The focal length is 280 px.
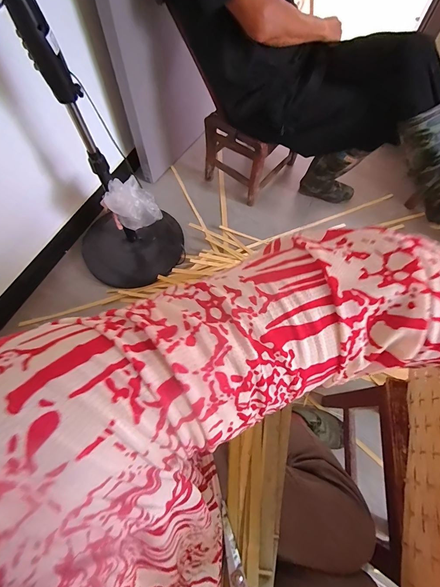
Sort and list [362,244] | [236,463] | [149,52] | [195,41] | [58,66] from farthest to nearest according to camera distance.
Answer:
[149,52], [195,41], [58,66], [236,463], [362,244]

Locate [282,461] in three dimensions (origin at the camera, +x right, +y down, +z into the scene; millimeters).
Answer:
(93, 245, 428)

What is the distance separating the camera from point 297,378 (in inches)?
5.70

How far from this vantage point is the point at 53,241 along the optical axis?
1053 millimetres

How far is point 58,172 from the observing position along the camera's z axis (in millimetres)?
947

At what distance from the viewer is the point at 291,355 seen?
14.0cm

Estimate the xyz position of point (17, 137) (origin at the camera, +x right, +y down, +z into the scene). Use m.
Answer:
(-0.567, -0.441, 0.793)

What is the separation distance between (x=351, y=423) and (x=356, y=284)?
70.2 cm

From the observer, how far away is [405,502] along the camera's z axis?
0.468 metres

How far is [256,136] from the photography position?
929 mm

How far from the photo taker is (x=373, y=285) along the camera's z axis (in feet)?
0.452

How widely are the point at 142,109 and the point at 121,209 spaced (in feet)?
1.571

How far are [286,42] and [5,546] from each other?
104.0cm

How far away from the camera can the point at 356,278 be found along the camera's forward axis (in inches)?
5.55

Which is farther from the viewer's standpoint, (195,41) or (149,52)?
(149,52)

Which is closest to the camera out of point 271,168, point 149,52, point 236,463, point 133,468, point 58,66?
point 133,468

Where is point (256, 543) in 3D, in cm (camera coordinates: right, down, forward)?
(5.0, 32.4, 39.0)

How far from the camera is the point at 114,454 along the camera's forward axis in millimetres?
117

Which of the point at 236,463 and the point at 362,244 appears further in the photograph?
the point at 236,463

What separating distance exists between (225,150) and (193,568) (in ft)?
4.774

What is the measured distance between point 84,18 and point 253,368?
3.674 feet

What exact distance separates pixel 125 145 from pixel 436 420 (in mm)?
1306

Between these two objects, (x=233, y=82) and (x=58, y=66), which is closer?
(x=58, y=66)
